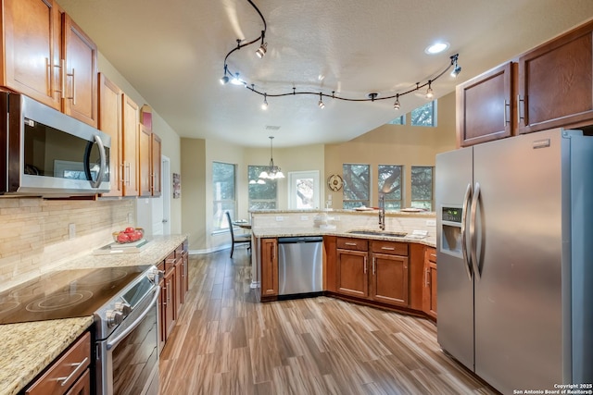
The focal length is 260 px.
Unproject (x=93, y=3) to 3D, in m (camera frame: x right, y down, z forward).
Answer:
(-1.34, -1.29, 1.70)

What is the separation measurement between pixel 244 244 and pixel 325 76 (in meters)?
5.07

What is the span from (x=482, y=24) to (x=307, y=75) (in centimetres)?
153

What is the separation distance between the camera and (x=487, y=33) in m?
2.06

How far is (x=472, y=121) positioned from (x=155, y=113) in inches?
163

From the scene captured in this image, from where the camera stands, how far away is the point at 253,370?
2047 millimetres

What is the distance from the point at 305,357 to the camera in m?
2.20

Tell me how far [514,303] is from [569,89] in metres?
1.32

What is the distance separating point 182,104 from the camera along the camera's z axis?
3.63m

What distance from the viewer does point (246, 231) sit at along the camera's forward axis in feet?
22.0

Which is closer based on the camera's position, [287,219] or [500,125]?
[500,125]

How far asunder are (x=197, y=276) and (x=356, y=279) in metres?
2.66

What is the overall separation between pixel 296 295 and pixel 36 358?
2.86 metres

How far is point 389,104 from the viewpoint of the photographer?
12.2ft

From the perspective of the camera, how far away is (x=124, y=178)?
2.09 metres

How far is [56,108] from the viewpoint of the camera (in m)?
1.32

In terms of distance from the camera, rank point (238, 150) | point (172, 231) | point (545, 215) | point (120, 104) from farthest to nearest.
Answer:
point (238, 150), point (172, 231), point (120, 104), point (545, 215)

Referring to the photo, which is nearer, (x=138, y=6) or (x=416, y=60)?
(x=138, y=6)

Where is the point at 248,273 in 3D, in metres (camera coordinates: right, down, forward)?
(-0.83, 1.33, 4.50)

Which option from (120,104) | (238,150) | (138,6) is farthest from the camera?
(238,150)

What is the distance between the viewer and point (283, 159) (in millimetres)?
7160

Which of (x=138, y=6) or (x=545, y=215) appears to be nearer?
(x=545, y=215)

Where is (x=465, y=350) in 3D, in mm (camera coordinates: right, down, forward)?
(1306, 1180, 1991)
